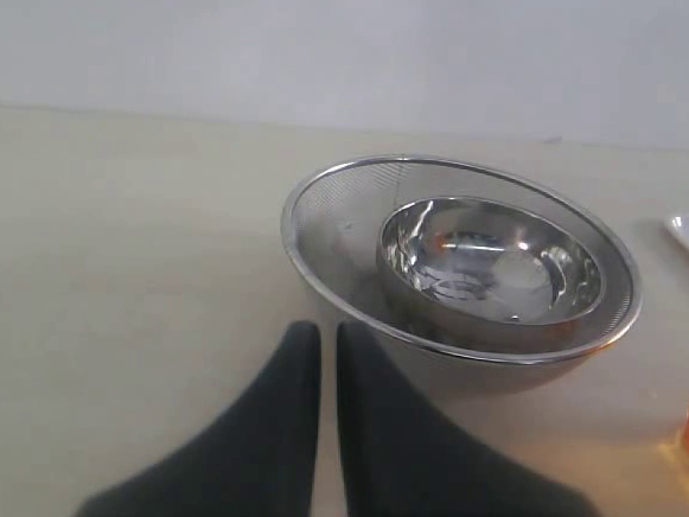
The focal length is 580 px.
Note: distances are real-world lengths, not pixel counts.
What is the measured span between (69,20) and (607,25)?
0.570 metres

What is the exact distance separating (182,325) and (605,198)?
45.2 cm

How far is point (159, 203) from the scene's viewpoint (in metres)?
0.499

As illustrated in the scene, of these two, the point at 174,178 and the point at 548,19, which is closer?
the point at 174,178

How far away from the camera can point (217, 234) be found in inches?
18.54

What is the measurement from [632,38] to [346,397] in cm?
69.6

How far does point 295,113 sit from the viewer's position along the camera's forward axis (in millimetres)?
670

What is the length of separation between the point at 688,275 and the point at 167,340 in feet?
1.388

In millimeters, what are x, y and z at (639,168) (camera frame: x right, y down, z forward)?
(340, -104, 683)

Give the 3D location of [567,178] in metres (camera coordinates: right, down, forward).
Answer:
(0.243, -0.088, 0.642)

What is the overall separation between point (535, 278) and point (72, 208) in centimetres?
36.8

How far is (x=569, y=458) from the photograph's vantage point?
33.1cm

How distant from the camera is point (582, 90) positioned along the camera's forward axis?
682 mm

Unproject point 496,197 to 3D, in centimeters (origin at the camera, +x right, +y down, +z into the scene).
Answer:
(9.1, -3.7, 35.3)

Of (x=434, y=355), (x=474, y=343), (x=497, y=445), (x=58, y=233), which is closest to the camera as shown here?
(x=434, y=355)

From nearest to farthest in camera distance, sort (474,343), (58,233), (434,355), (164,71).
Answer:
1. (434,355)
2. (474,343)
3. (58,233)
4. (164,71)

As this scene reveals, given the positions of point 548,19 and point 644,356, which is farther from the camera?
point 548,19

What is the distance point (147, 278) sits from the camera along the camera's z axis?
0.415 m

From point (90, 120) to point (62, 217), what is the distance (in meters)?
0.201

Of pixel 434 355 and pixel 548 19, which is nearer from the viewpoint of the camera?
pixel 434 355

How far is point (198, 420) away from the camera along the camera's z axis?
321 mm

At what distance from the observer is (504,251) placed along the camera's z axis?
0.328 metres

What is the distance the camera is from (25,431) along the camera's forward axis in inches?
11.95
